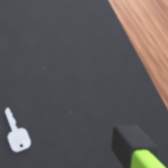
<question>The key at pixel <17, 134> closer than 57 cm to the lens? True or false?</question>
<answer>true</answer>
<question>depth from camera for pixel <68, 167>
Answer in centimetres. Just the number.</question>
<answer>35.4</answer>
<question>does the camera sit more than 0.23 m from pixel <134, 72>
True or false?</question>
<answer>true</answer>
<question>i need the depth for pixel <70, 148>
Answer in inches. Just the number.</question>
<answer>14.1</answer>
